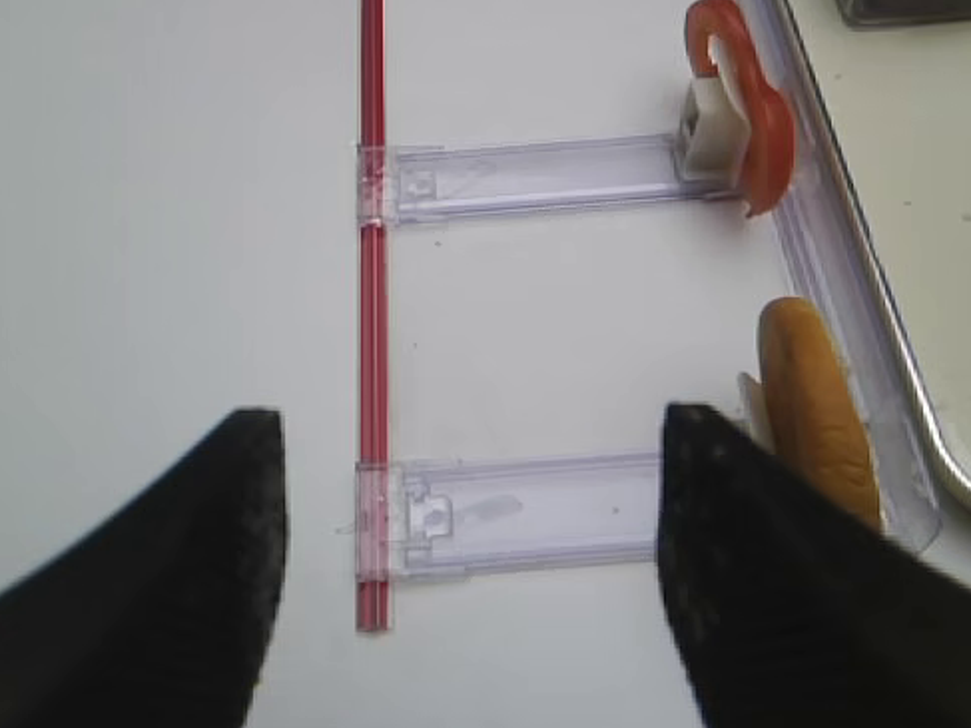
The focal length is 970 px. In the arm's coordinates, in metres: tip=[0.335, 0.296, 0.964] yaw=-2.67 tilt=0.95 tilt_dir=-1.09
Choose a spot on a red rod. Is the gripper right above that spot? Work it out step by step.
Red rod: at (373, 270)
Where the gripper would land: (477, 721)
Gap right in the image ≈ -0.040 m
Gap up in the image ≈ 0.162 m
Image right, in the arm's axes = (cos(yaw), sin(yaw)) = (cos(-2.67), sin(-2.67)) = (-0.891, -0.454)
Image up, in the arm's axes = (-sin(yaw), cos(yaw)) = (0.454, -0.891)
Move = gap right × image right + gap up × image up = -0.040 × (-0.891, -0.454) + 0.162 × (0.454, -0.891) = (0.109, -0.126) m
Target = tip + move = (0.335, 0.296) + (0.109, -0.126) = (0.444, 0.170) m
Length of the move = √(0.109² + (-0.126)²) = 0.167 m
Lined up (within 0.02 m)? 0.167 ≥ 0.02, so no
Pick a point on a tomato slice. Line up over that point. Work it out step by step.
Tomato slice: at (714, 16)
Where the gripper would land: (477, 721)
Gap right in the image ≈ 0.094 m
Gap up in the image ≈ 0.236 m
Image right, in the arm's axes = (cos(yaw), sin(yaw)) = (cos(-2.67), sin(-2.67)) = (-0.891, -0.454)
Image up, in the arm's axes = (-sin(yaw), cos(yaw)) = (0.454, -0.891)
Move = gap right × image right + gap up × image up = 0.094 × (-0.891, -0.454) + 0.236 × (0.454, -0.891) = (0.023, -0.253) m
Target = tip + move = (0.335, 0.296) + (0.023, -0.253) = (0.358, 0.043) m
Length of the move = √(0.023² + (-0.253)²) = 0.254 m
Already lined up (within 0.02 m)? 0.254 ≥ 0.02, so no
